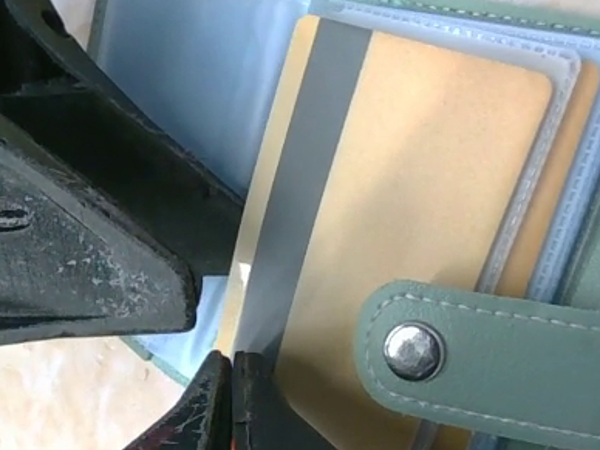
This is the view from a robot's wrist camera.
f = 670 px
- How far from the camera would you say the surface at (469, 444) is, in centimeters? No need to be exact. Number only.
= 12
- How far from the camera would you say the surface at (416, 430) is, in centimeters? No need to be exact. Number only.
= 12
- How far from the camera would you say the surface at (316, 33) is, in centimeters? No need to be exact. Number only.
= 13
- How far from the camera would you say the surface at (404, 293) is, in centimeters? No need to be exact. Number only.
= 11
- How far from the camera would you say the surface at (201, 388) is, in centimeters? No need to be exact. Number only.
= 11
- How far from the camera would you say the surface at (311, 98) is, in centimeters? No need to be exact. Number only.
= 14
